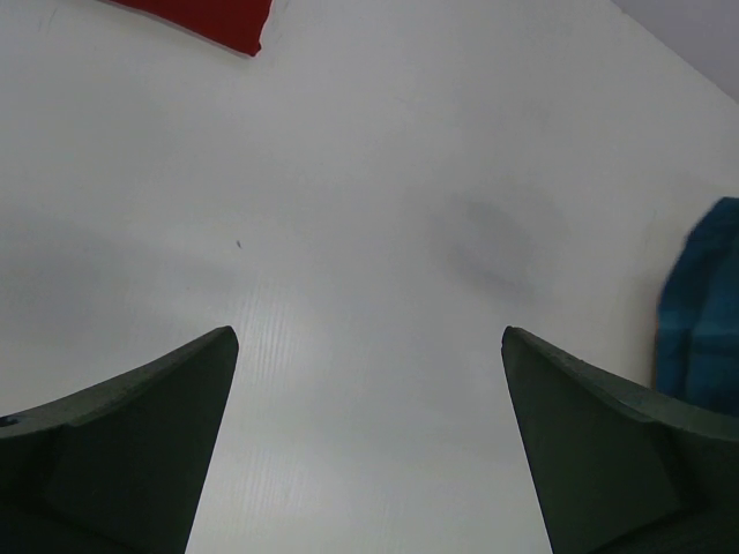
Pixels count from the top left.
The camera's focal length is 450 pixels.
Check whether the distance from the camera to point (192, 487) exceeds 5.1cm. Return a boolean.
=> True
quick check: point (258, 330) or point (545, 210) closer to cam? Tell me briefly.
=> Point (258, 330) is the nearer one.
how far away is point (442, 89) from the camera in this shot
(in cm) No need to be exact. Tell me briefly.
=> The camera is 44cm from point (442, 89).
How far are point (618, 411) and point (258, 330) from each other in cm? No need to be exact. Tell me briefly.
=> Best guess: 31cm.
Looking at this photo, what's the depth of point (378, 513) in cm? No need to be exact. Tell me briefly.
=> The depth is 41cm.
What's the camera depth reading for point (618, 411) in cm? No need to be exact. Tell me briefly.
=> 8cm from the camera.
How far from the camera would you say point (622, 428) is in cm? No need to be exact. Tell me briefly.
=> It's 8cm away.
